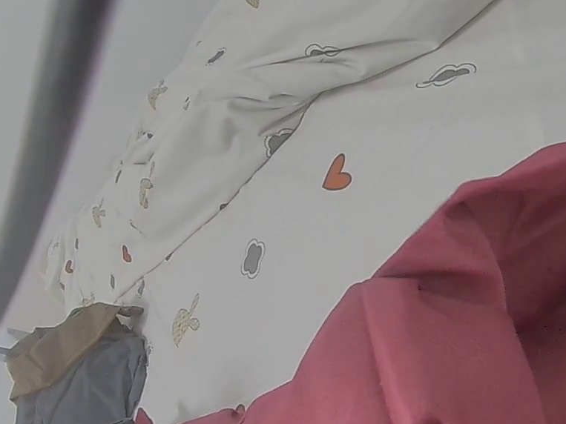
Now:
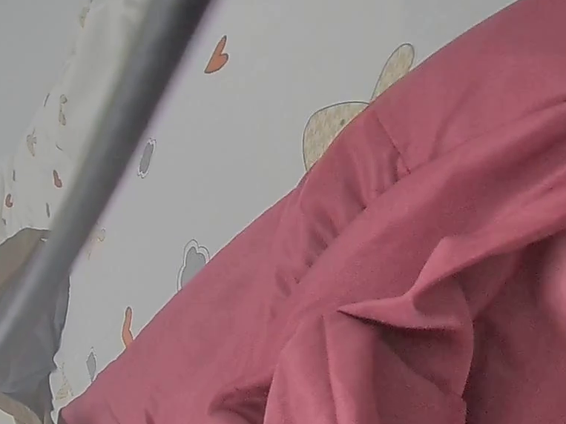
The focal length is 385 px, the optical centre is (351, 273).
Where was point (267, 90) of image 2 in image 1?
[407, 222]
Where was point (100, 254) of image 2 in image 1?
[192, 343]
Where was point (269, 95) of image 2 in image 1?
[410, 227]
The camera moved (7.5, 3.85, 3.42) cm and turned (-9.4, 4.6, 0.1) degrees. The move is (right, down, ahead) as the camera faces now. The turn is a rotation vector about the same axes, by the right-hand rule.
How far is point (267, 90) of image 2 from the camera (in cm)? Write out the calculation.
Same point in image 1: (407, 222)
Lens distortion: too large to triangulate
Estimated depth ≈ 24.0 cm
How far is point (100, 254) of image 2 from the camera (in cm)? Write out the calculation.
Same point in image 1: (192, 343)
Lens distortion: too large to triangulate
Estimated depth ≈ 44.9 cm
